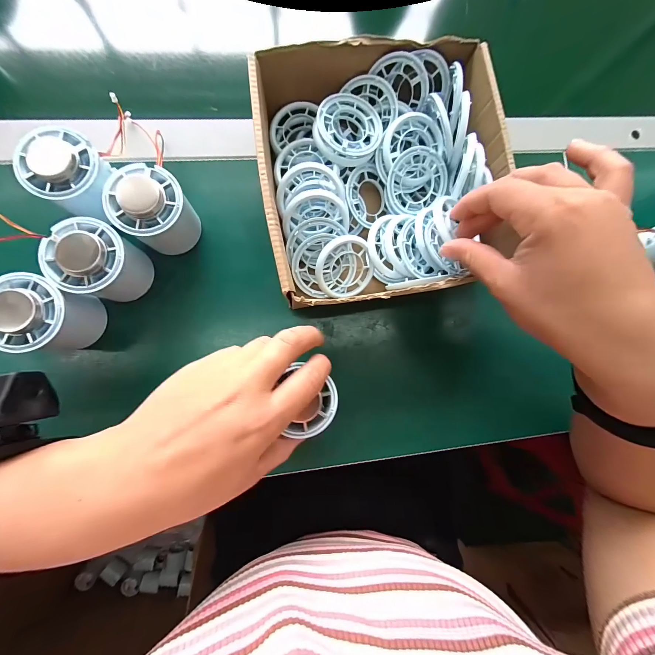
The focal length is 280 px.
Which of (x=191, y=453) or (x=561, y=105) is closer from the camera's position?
(x=191, y=453)

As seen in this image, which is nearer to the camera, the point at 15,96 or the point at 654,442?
the point at 654,442

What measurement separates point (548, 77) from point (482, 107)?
2.379 feet

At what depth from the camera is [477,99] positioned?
0.794ft

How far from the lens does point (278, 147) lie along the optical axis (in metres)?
0.258

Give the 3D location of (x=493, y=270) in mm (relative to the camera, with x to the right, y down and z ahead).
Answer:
(108, -37, 184)

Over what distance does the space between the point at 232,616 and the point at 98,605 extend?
1054mm

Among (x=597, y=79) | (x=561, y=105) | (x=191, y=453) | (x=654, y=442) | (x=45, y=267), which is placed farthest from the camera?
(x=561, y=105)

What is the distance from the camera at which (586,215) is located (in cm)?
14.1

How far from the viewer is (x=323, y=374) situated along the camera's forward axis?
19.0 cm

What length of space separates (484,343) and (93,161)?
1.305 ft

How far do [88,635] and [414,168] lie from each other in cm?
133.6

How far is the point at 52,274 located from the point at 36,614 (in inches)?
41.36

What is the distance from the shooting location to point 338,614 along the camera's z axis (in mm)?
179

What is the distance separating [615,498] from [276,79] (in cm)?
45.7

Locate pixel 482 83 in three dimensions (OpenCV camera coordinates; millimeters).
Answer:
(128, -201, 234)

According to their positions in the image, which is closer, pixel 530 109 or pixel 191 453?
pixel 191 453

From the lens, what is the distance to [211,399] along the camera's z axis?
0.160m

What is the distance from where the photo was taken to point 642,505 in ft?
0.741

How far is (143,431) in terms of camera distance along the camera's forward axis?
0.156 m

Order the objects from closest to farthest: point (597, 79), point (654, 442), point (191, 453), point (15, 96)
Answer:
1. point (191, 453)
2. point (654, 442)
3. point (15, 96)
4. point (597, 79)

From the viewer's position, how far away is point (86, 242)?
0.648ft

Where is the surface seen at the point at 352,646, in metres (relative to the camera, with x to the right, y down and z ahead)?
(0.014, 0.182, 0.162)
